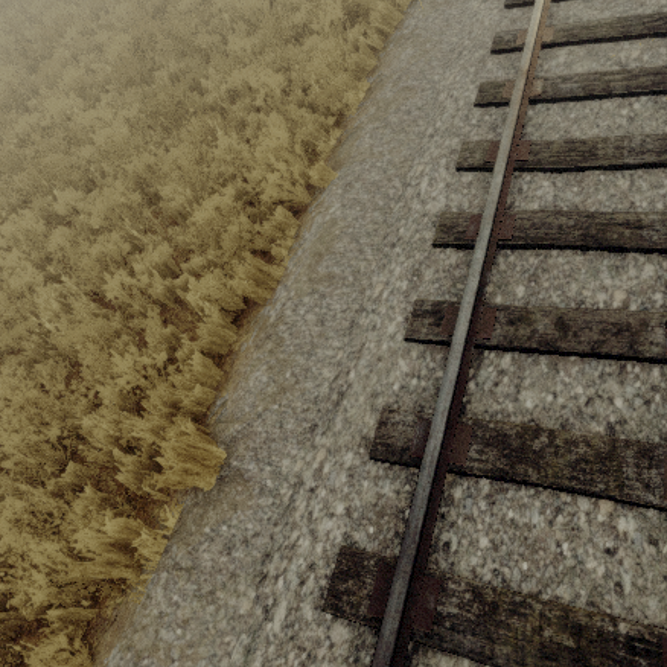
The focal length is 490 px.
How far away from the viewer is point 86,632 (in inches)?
160

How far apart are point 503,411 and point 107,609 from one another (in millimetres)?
3525

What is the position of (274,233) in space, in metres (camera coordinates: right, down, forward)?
(-0.61, -1.09, 5.71)

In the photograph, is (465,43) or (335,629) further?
(465,43)

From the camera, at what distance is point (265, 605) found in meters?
3.11

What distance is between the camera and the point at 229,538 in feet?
11.6

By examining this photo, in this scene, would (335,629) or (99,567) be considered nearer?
(335,629)

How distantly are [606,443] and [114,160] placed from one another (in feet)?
23.7

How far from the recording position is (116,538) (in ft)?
13.0

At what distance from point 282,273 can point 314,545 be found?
2886mm

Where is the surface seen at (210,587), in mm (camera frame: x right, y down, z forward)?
(-833, 1771, 3384)

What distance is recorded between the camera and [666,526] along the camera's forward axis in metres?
2.47

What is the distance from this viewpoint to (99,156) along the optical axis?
8.33 m

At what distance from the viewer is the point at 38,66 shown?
1175 centimetres

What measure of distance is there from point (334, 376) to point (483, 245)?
160 centimetres

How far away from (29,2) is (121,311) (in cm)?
1173

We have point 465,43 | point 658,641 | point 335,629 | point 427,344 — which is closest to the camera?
point 658,641

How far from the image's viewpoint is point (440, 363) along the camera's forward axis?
142 inches

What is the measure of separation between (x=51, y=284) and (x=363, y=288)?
421cm

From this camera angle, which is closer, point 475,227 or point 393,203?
point 475,227

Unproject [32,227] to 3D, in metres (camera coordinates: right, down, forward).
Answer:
(-3.99, -1.38, 7.29)

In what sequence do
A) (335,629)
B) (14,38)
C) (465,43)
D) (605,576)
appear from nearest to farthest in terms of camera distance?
1. (605,576)
2. (335,629)
3. (465,43)
4. (14,38)

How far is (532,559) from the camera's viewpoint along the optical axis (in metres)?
2.63
